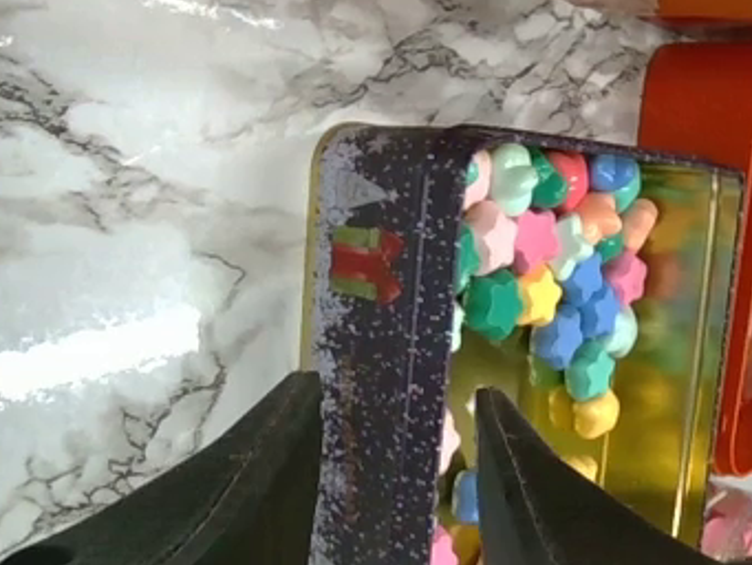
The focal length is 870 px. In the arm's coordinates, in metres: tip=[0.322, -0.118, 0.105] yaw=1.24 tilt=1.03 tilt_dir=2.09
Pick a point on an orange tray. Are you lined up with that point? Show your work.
Orange tray: pixel (713, 100)
Going straight down, the gripper lands at: (127, 331)
Gap right in the picture: about 0.239 m
Gap up in the picture: about 0.062 m
Picture right, in the arm's axes = (cos(yaw), sin(yaw)) = (cos(1.24), sin(1.24)) = (0.325, 0.946)
Picture up, in the arm's axes = (-sin(yaw), cos(yaw)) = (-0.946, 0.325)
Move = gap right * picture right + gap up * picture up = 0.239 * (0.325, 0.946) + 0.062 * (-0.946, 0.325) = (0.019, 0.246) m
Goal = tip + move = (0.322, -0.118) + (0.019, 0.246) = (0.341, 0.128) m
Distance to move = sqrt(0.019^2 + 0.246^2) = 0.247 m
Lined up (within 0.02 m)? 0.247 >= 0.02, so no
